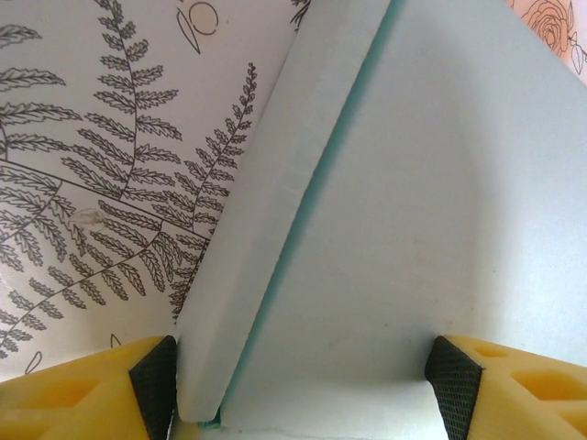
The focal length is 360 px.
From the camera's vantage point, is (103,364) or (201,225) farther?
(201,225)

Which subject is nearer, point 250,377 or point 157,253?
point 250,377

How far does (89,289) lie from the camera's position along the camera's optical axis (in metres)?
0.094

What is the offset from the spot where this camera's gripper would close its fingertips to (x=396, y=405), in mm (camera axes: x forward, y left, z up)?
(3, -25, -16)

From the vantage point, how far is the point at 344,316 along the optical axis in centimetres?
8.3

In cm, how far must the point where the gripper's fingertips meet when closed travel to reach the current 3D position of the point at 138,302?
4.8

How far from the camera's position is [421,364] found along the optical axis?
0.096 m

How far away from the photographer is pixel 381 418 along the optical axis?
0.313 ft

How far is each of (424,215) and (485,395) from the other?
39 millimetres

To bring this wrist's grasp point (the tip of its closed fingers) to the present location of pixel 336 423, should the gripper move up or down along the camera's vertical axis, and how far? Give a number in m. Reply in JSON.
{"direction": "down", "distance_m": 0.017}

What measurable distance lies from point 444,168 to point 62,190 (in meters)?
0.092

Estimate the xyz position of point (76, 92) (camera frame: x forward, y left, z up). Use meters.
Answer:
(0.082, 0.051, 0.030)

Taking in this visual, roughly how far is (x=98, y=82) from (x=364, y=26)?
0.062m

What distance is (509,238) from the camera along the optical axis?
9.6 cm

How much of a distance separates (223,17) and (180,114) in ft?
0.087

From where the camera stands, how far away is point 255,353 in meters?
0.077

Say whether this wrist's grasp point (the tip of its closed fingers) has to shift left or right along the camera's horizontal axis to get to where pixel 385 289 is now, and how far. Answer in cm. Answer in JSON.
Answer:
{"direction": "right", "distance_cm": 1.9}

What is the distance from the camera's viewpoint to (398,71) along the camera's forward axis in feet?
0.249

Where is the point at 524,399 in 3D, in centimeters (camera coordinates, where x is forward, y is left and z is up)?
(6.1, -3.9, -3.1)

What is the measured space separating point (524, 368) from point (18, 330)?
118 mm

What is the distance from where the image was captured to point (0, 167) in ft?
0.264

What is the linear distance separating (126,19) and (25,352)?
87 millimetres

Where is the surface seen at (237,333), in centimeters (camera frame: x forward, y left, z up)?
(7.3, 1.2, -2.3)

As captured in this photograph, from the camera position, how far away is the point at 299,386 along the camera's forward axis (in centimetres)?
8.3
